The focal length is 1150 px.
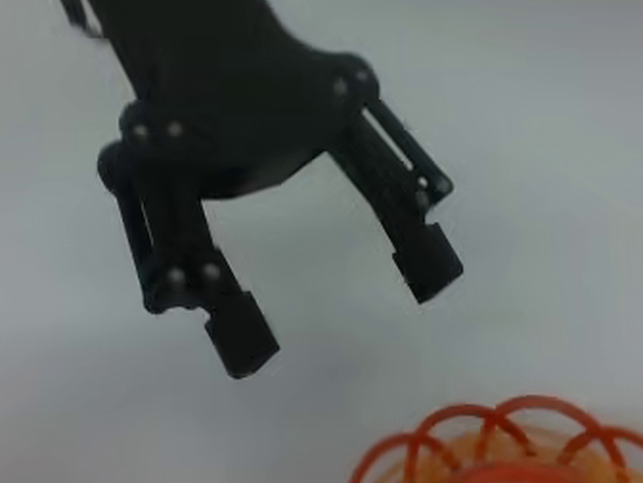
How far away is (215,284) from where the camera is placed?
0.29 m

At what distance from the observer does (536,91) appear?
0.60 meters

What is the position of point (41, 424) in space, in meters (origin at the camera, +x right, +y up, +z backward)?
(-0.101, -0.066, -0.419)

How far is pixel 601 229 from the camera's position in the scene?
50.9 centimetres

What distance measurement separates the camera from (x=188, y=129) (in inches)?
11.53

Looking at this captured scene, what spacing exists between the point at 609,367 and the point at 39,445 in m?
0.21

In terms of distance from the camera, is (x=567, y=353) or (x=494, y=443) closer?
(x=494, y=443)

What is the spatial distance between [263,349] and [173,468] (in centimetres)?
12.6

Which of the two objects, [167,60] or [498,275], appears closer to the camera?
[167,60]

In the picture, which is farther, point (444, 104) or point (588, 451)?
point (444, 104)

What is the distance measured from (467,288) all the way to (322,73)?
18.9cm

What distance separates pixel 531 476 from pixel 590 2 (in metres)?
0.40

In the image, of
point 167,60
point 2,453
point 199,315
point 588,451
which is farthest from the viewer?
point 199,315

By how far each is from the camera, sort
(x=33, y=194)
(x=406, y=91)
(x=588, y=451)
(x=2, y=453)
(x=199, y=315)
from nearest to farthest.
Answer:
(x=588, y=451), (x=2, y=453), (x=199, y=315), (x=33, y=194), (x=406, y=91)

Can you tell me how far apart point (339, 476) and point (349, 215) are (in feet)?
0.47

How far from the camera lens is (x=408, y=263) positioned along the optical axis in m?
0.34

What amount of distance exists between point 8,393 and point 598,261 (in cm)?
24.5

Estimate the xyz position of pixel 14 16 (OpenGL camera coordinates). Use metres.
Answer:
(-0.174, 0.127, -0.649)

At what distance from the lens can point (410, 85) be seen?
23.57 inches

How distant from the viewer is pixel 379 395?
0.43 meters

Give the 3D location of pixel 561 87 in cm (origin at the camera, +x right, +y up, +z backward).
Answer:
(12.4, 8.0, -59.8)

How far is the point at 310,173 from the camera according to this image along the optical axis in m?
0.54

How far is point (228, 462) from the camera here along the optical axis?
0.41m
